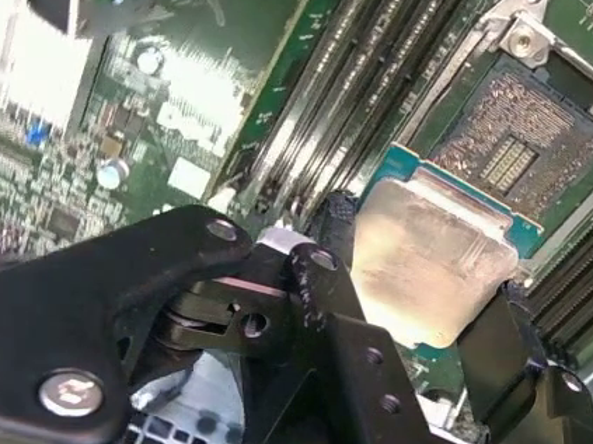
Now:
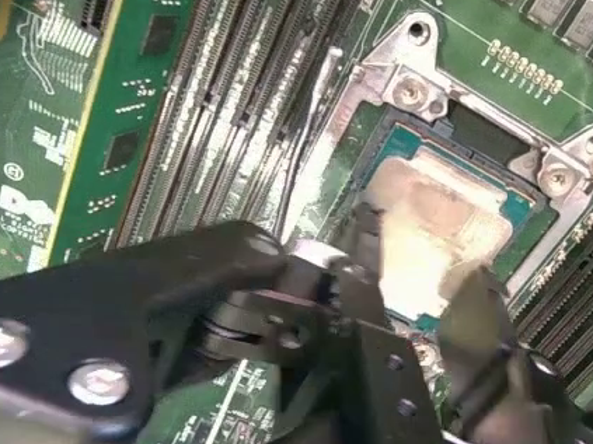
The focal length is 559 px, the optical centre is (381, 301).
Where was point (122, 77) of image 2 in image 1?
[312, 11]
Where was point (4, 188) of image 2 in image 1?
[165, 105]
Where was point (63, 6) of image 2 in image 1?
out of view
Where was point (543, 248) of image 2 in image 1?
out of view
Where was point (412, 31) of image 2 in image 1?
out of view
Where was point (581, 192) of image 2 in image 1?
out of view
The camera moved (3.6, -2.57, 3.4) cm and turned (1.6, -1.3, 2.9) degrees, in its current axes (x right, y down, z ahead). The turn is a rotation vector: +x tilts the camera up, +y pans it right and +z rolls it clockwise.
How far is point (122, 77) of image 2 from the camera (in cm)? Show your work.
Same point in image 1: (312, 11)
Lens distortion: small
Without the rotation = (312, 11) rotated by (-1.6, 1.3, -2.9) degrees = (312, 35)
Parallax in x = 312 - 122 = 190 px
Pixels from centre = 312 - 381 = -69 px
Depth = (focal length * move right - pixels from centre * move ahead) / parallax = (559 * 3.6 - (-69) * 3.4) / 190 = (2012.4 - (-234.6)) / 190 = 2247 / 190 = 11.8 cm
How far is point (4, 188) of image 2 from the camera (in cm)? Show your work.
Same point in image 1: (165, 105)
Lens distortion: small
Without the rotation = (165, 105) rotated by (-1.6, 1.3, -2.9) degrees = (172, 135)
Parallax in x = 172 - 4 = 168 px
Pixels from centre = 172 - 381 = -209 px
Depth = (focal length * move right - pixels from centre * move ahead) / parallax = (559 * 3.6 - (-209) * 3.4) / 168 = (2012.4 - (-710.6)) / 168 = 2723 / 168 = 16.2 cm
